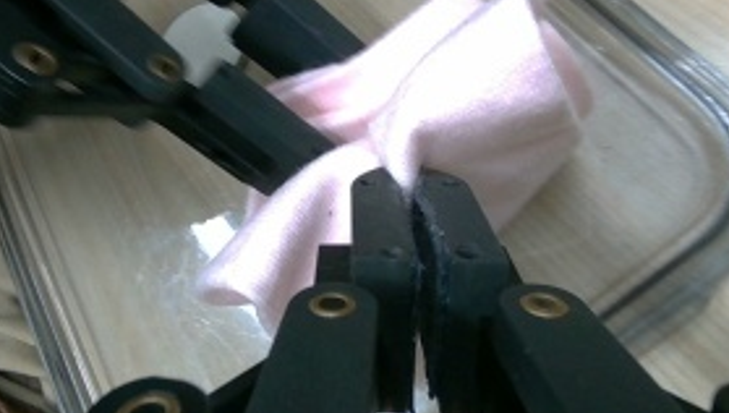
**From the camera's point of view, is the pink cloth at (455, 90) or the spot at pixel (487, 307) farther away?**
The pink cloth at (455, 90).

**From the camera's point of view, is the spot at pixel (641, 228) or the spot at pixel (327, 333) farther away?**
The spot at pixel (641, 228).

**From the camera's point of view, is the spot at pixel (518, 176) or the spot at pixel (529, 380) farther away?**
The spot at pixel (518, 176).

